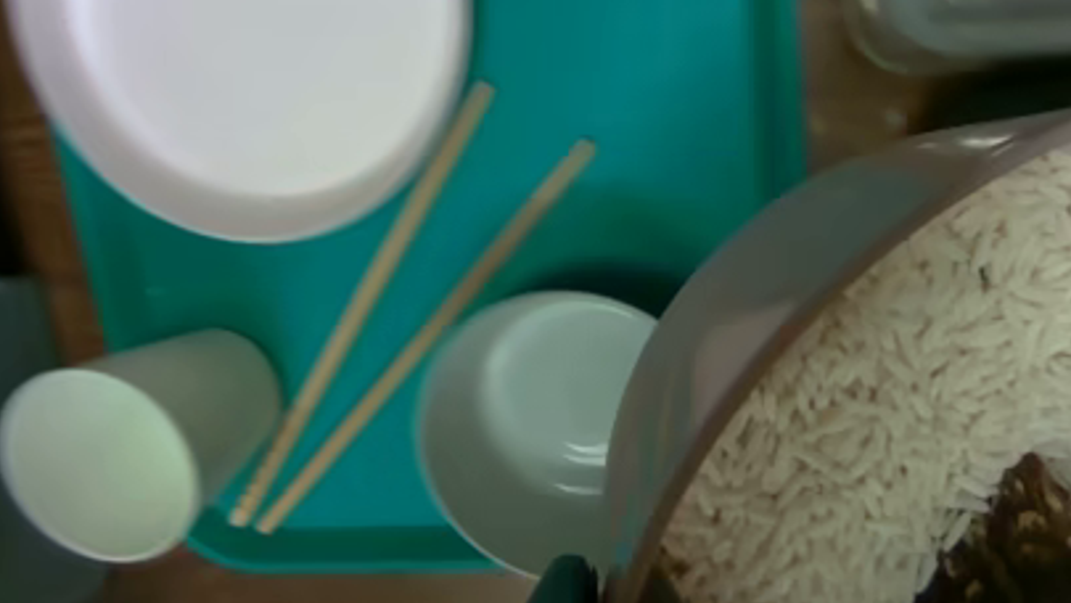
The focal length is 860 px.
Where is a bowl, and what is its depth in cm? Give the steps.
Location: (532, 368)
Edges: (495, 559), (551, 293)
Span in the image = √((551 - 495)² + (559 - 293)²) = 272 px
True span ≈ 10.8 cm
Depth = focal length · true span / span in the image = 860 · 10.8 / 272 = 34.1 cm
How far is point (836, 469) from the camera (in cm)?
11.9
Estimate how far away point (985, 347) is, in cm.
11.7
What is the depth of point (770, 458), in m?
0.117
